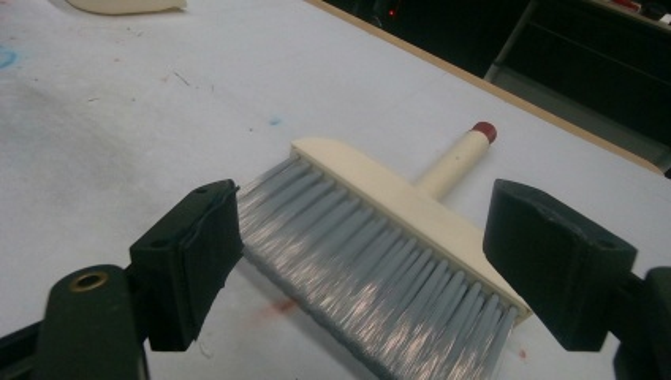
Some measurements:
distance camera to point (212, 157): 0.220 meters
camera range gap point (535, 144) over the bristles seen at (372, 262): 0.174 meters
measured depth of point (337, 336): 0.150 meters
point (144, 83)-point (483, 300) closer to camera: Point (483, 300)
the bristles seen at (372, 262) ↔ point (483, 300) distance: 0.057 meters
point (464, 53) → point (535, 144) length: 1.537 meters
